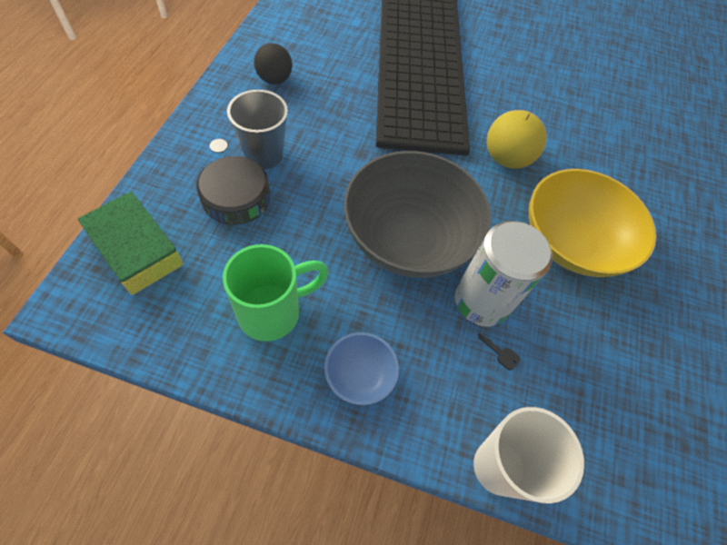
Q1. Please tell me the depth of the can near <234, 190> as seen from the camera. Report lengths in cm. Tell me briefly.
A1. Roughly 55.9 cm.

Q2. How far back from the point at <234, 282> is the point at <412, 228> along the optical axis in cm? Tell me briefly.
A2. 11.1 cm, approximately.

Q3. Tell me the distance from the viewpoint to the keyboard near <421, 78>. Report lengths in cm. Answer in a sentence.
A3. The keyboard near <421, 78> sits about 70.8 cm away.

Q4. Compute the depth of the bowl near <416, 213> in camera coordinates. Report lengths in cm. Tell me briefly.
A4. Looks like 60.3 cm.

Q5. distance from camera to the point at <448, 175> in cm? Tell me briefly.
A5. 58.5 cm.

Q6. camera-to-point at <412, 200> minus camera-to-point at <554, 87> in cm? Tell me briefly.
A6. -14.3 cm.

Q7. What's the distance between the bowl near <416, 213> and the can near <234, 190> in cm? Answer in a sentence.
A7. It's about 22.6 cm.

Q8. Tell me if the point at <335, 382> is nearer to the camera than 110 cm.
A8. yes

